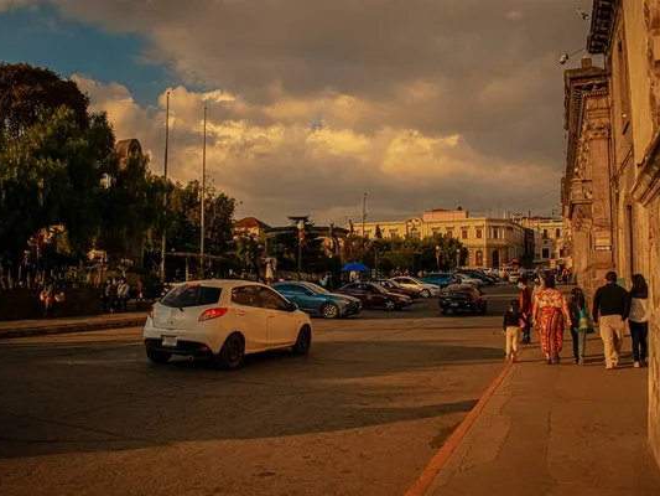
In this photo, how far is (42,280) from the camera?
25.0m

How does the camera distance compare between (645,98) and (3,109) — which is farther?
(3,109)

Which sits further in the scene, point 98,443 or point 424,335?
point 424,335

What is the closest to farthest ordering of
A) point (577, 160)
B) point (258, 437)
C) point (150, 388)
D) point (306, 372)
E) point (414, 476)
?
point (414, 476), point (258, 437), point (150, 388), point (306, 372), point (577, 160)

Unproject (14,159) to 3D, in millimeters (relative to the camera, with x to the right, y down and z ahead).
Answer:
(-12276, -3441, 25242)

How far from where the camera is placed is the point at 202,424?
7555 mm

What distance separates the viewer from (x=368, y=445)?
6.86 meters

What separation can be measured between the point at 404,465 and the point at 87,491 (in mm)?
2825

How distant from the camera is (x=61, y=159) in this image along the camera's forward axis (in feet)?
90.2

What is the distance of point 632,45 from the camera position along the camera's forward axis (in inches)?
584

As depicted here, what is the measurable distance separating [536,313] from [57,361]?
9321 mm

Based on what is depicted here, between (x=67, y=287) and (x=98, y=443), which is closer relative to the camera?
(x=98, y=443)

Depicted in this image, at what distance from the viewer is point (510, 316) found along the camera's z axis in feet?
42.0

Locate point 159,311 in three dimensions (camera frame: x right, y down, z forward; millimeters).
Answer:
(-3130, 1168, 11935)

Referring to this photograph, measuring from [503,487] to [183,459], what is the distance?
2920 millimetres

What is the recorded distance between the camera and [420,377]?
448 inches

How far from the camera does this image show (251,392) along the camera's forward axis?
965 centimetres

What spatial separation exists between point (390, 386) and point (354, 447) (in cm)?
373

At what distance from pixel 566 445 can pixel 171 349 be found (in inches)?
286

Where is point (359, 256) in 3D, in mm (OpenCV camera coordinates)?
(3058, 832, 67558)

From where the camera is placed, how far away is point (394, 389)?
10.1m

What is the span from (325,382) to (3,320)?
15.9m

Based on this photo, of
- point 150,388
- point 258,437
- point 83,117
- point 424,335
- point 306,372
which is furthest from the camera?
point 83,117
